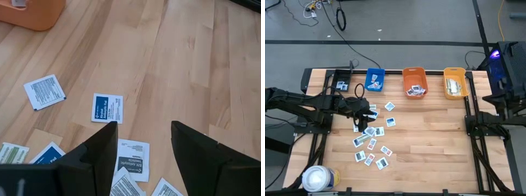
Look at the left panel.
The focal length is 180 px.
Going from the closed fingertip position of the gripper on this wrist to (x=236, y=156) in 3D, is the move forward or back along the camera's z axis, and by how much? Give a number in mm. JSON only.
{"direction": "back", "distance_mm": 46}

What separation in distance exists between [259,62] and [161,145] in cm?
35.5

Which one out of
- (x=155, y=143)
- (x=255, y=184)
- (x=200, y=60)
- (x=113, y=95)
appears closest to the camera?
(x=255, y=184)

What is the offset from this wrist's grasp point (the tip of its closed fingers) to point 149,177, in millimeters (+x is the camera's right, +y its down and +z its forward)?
(18, 96, 147)

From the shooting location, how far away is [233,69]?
15.88 inches

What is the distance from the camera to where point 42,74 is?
0.943 feet

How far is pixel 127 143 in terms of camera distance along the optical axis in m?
0.270

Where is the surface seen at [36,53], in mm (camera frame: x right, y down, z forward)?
(-163, -77, 302)

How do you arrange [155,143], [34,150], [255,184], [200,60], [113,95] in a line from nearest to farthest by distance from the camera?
[255,184], [34,150], [155,143], [113,95], [200,60]

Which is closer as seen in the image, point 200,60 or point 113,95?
point 113,95

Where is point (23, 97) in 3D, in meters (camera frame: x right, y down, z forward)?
(-0.162, -0.001, 0.264)

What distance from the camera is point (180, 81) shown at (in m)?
0.350

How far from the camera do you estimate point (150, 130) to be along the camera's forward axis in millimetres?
290

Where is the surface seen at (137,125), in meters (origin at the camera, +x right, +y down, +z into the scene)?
(0.012, 0.044, 0.289)

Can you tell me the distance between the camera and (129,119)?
28.9cm

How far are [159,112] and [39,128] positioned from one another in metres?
0.192

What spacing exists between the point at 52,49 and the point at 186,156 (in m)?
0.306

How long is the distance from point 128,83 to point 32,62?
0.542 feet

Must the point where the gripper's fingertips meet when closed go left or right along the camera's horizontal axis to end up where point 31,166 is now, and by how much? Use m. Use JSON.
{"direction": "left", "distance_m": 0.029}

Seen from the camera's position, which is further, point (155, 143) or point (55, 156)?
point (155, 143)

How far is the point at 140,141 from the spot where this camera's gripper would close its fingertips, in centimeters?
17.5

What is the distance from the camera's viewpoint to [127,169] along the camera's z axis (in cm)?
25.3

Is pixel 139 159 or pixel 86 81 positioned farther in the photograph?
pixel 86 81

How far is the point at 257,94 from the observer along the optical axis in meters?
0.388

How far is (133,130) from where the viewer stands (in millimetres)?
283

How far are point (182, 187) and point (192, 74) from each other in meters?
0.218

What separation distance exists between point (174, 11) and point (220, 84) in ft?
0.712
